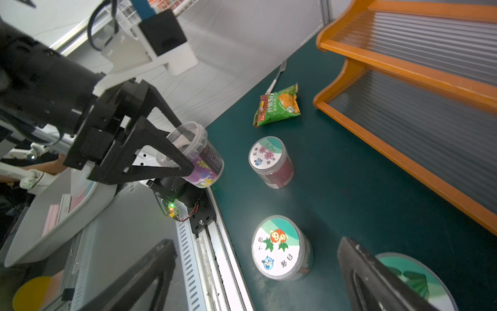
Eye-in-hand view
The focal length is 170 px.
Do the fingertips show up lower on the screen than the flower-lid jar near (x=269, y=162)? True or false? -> True.
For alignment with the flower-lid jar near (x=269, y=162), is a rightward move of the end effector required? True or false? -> True
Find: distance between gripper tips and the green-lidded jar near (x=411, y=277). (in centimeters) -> About 21.9 centimeters from the green-lidded jar near (x=411, y=277).
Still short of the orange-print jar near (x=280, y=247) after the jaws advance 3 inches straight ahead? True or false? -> True
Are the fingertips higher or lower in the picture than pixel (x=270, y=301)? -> The fingertips are higher in the picture.
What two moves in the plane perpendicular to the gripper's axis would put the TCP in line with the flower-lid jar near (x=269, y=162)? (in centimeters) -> The alignment correction needed for the flower-lid jar near (x=269, y=162) in gripper coordinates is 3.0 centimeters to the right and 9.3 centimeters down.
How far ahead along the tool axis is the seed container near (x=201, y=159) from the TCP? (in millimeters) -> Approximately 123 millimeters.
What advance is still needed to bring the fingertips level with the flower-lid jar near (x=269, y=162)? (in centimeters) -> 25.4 centimeters or so.
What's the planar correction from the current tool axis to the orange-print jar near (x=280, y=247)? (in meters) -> It's 0.038 meters to the right and 0.155 meters down in the gripper's frame.
